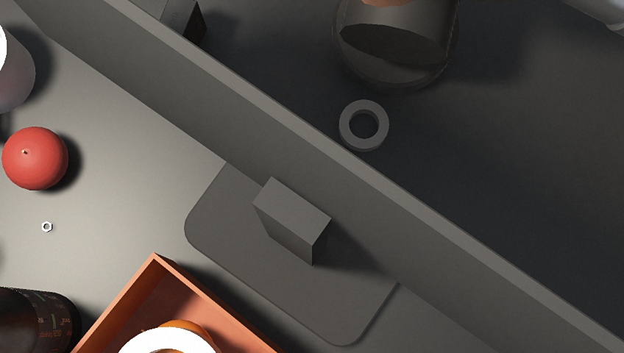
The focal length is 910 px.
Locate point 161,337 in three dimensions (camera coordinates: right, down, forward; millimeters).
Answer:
(-139, 149, 833)

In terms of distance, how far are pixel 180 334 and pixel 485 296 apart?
1.235 ft

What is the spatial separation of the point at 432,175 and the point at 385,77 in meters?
0.116

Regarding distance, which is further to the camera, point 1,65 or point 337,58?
point 337,58

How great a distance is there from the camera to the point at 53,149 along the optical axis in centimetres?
91.3

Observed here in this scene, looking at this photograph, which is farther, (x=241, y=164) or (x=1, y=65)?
(x=1, y=65)

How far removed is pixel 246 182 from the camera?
94.9 cm

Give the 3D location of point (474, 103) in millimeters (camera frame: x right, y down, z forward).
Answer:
(175, -79, 973)

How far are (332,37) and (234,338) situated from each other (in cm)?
33.4

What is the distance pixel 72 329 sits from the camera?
89.7 centimetres

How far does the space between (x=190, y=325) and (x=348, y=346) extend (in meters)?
0.163

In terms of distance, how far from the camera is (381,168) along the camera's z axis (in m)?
0.962

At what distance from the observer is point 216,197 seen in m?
0.947

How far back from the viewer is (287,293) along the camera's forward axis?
3.055 ft

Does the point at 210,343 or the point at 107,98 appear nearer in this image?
the point at 210,343

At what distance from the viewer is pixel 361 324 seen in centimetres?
92.6

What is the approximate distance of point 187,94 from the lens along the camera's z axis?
58.2 centimetres
